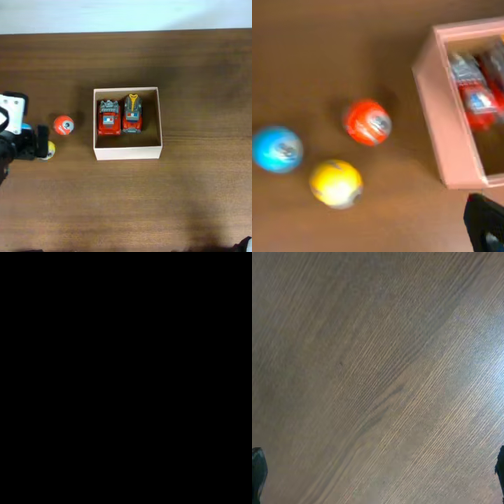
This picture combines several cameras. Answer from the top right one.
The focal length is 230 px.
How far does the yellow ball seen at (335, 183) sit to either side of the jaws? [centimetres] left: 2.8 centimetres
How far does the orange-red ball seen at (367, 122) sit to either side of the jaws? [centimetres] right: 1.1 centimetres
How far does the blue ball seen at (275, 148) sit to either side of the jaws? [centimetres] left: 10.3 centimetres
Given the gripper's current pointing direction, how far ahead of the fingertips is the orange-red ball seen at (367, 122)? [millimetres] 197 millimetres
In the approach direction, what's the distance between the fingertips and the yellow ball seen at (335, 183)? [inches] 5.6 inches
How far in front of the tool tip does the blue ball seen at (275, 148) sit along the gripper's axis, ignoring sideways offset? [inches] 6.7 inches
